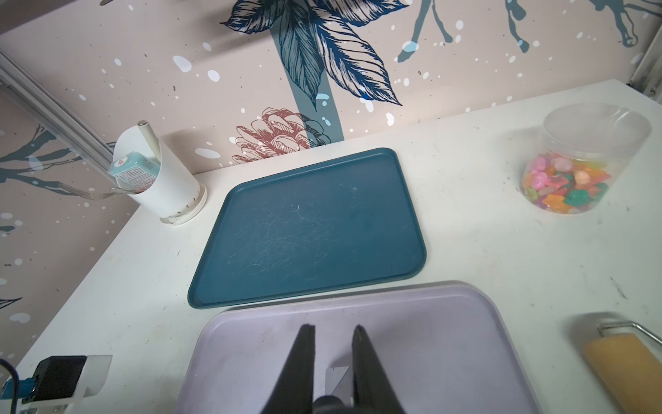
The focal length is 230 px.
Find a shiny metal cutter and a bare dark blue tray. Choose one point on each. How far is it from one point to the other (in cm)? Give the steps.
Shiny metal cutter: at (335, 380), depth ~ 6.6 cm
Bare dark blue tray: at (311, 229), depth ~ 40.2 cm
Difference in the image plane ~ 3.7 cm
Depth difference = 40.2 - 6.6 = 33.6 cm
Distance = sqrt(difference in the image plane**2 + depth difference**2) = sqrt(3.7**2 + 33.6**2) = 33.8 cm
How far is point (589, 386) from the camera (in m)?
0.205
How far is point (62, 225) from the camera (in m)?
0.539
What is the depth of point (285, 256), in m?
0.381
